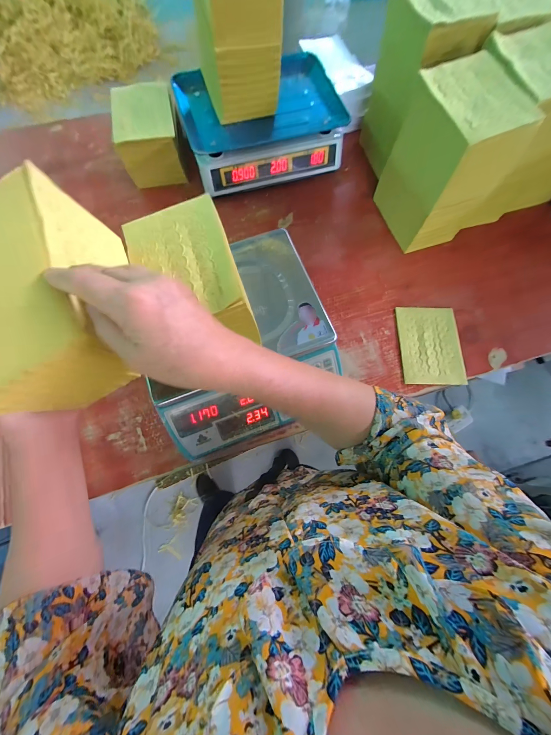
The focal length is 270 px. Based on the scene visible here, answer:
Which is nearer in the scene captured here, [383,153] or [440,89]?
[440,89]

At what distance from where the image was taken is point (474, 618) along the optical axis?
0.486ft

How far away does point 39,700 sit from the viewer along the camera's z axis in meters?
0.21

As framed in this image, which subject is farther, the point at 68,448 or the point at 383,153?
the point at 383,153

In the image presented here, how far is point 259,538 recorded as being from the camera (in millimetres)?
251

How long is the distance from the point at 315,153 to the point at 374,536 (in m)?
0.70

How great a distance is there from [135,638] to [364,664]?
275 millimetres

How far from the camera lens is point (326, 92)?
1.867ft

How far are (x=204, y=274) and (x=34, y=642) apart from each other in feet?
1.25

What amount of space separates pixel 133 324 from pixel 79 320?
0.216 feet

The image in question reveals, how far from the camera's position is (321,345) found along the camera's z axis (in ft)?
1.41

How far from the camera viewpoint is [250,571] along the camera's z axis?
21.9cm

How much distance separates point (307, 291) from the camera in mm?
442

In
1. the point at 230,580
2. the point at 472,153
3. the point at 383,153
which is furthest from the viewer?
the point at 383,153

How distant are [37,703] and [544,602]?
35.7 cm

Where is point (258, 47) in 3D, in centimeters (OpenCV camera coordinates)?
(-3.0, -55.3, 46.3)

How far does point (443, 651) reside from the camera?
5.48 inches

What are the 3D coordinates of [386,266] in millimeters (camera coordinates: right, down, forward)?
(236, -216, 576)

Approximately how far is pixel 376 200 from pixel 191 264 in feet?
1.65

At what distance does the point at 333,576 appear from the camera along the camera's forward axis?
18.8 centimetres

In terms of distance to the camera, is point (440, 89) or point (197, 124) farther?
point (197, 124)

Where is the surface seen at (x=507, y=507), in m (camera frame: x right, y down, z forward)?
(0.179, 0.108, 0.209)

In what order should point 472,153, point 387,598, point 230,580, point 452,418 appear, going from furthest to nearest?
point 452,418 > point 472,153 > point 230,580 > point 387,598
